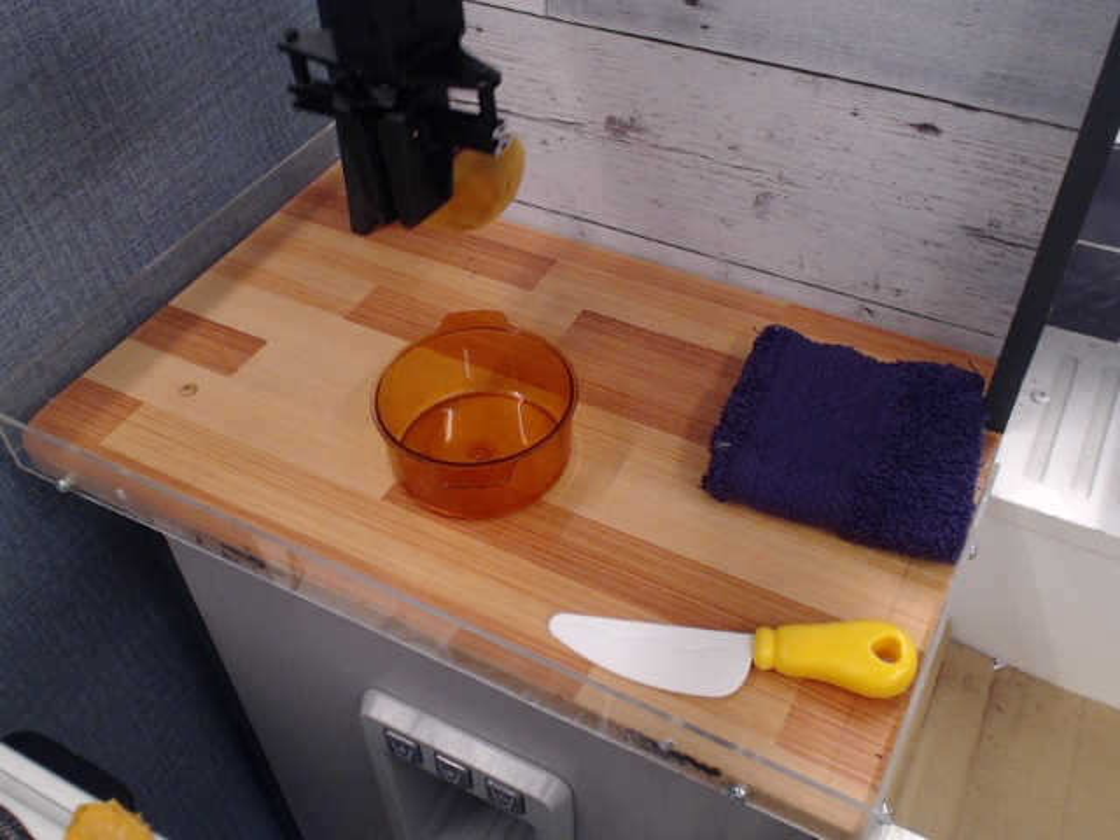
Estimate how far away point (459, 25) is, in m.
0.409
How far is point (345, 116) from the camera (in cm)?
40.7
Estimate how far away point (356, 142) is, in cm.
41.4
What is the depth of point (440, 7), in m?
0.396
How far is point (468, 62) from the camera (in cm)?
38.6
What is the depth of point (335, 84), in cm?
42.6
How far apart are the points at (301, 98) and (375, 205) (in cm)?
5.1
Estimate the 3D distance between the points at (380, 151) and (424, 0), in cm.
6.2
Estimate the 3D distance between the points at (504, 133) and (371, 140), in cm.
5.8
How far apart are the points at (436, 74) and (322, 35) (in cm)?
6.7
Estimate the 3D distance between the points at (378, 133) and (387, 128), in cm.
2.1
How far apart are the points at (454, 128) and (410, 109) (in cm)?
1.8
